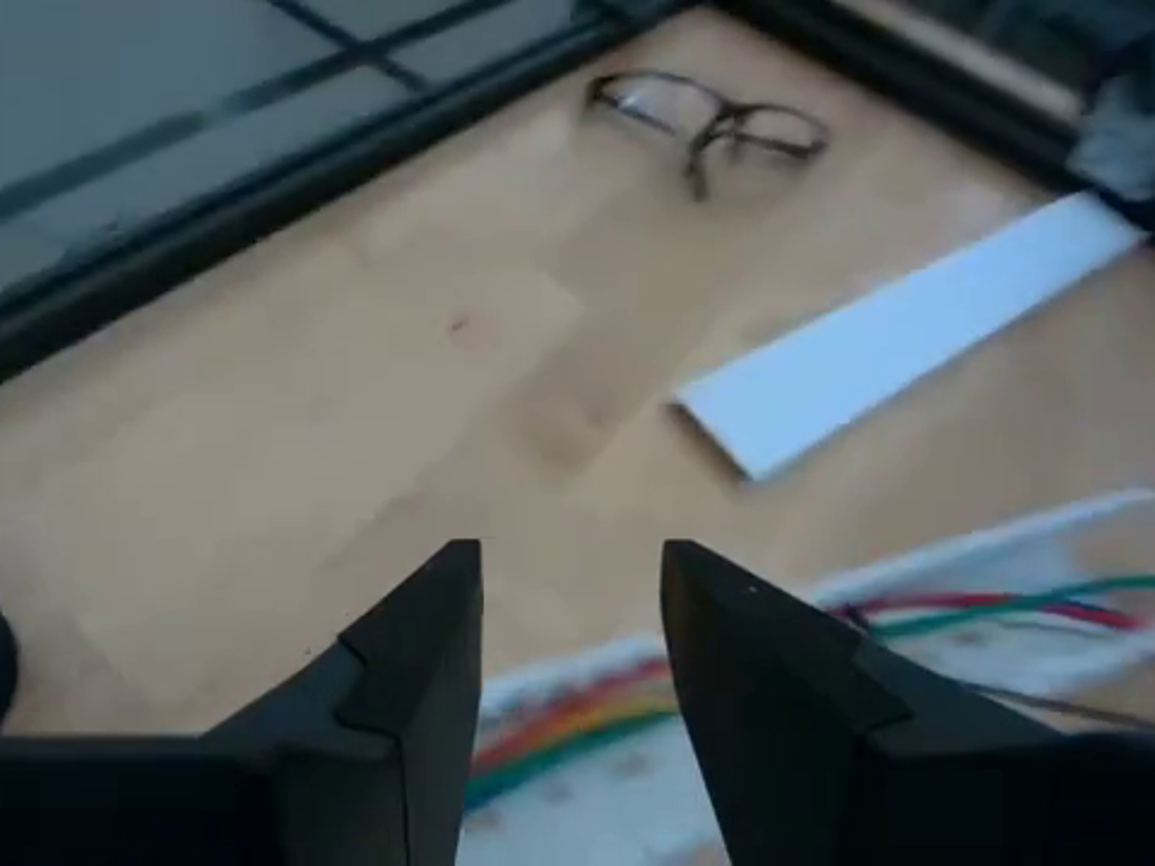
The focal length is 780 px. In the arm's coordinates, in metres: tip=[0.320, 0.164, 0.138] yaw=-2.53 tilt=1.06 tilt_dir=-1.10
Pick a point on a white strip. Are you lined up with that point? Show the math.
White strip: pixel (773, 400)
Where the gripper would land if it went straight down: (430, 825)
Gap right in the image ≈ 0.136 m
Gap up in the image ≈ 0.173 m
Image right, in the arm's axes = (cos(yaw), sin(yaw)) = (cos(-2.53), sin(-2.53)) = (-0.819, -0.574)
Image up, in the arm's axes = (-sin(yaw), cos(yaw)) = (0.574, -0.819)
Move = gap right × image right + gap up × image up = 0.136 × (-0.819, -0.574) + 0.173 × (0.574, -0.819) = (-0.012, -0.220) m
New position = tip + move = (0.320, 0.164) + (-0.012, -0.220) = (0.308, -0.056) m
Length of the move = √((-0.012)² + (-0.220)²) = 0.220 m
Lined up (within 0.02 m)? 0.220 ≥ 0.02, so no
